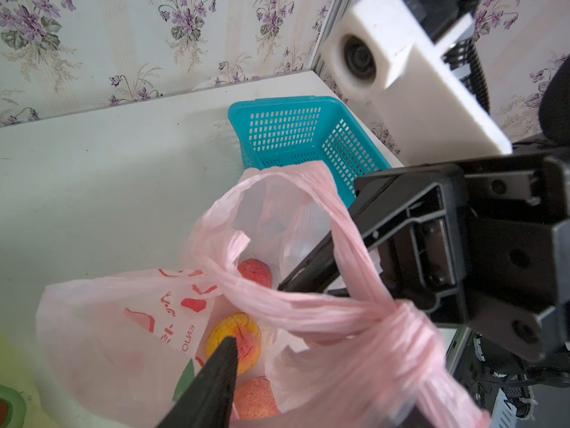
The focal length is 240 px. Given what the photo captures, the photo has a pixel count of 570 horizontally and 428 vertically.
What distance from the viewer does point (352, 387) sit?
67 millimetres

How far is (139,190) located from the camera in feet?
1.309

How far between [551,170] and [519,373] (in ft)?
1.657

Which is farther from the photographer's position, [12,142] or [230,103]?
[230,103]

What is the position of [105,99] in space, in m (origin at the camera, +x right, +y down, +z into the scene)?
(-0.345, -0.207, 0.477)

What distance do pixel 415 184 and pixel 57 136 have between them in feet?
1.740

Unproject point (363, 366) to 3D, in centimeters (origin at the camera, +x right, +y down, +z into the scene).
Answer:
(2.3, 4.1, 6.9)

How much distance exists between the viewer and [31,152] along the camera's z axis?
37.8cm

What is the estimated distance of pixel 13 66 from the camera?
0.367 metres

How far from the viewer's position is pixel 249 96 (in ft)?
1.980

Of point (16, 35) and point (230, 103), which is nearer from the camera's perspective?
point (16, 35)

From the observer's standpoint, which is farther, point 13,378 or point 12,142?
point 12,142

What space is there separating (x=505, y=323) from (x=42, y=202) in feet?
1.639

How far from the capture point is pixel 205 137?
1.622 feet

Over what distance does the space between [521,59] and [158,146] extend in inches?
29.34

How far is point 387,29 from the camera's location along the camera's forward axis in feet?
0.283

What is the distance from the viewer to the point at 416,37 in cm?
8.7

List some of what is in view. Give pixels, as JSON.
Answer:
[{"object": "peach", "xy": [249, 340]}, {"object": "bunched wrap", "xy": [407, 321]}]
